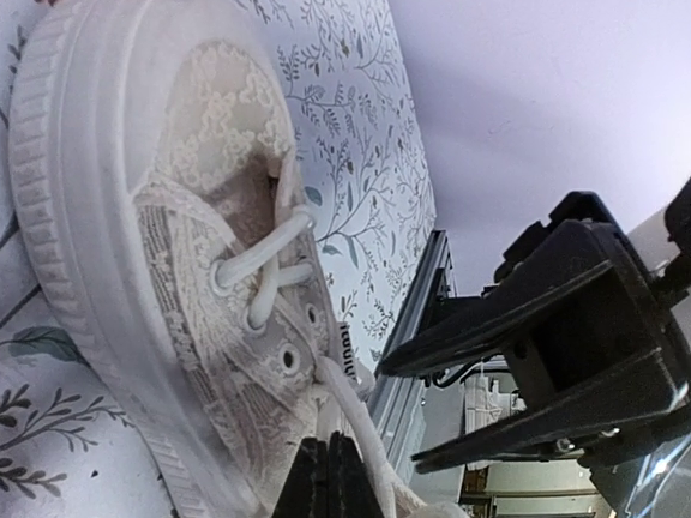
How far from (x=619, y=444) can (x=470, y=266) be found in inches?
25.19

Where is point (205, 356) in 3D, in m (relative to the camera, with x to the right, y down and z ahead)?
(-0.032, 0.022, 0.087)

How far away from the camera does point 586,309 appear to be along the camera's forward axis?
126mm

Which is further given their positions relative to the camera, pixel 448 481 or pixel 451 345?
pixel 448 481

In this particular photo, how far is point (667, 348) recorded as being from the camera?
10.4 centimetres

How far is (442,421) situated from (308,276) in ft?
1.736

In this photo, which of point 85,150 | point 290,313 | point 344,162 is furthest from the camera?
point 344,162

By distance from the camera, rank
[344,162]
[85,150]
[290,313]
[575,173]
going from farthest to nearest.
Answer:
[575,173]
[344,162]
[290,313]
[85,150]

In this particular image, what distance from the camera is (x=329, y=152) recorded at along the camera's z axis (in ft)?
0.917

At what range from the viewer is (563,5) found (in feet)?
1.545

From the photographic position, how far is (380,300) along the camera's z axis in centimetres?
35.5

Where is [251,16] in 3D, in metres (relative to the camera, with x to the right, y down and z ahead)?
(-0.052, -0.136, 0.198)

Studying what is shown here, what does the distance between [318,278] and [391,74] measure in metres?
0.417

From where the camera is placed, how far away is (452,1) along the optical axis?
1.704ft

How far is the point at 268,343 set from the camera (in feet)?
0.343

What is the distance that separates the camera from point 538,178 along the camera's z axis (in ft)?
2.037

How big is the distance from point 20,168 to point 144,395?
0.065m

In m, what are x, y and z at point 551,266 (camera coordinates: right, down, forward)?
(0.065, 0.003, 0.118)

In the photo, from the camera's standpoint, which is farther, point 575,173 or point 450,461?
point 575,173

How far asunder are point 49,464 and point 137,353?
0.052 meters

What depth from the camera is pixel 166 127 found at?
0.082m

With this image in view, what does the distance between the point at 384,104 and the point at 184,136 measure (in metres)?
0.360

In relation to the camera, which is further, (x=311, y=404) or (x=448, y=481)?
(x=448, y=481)
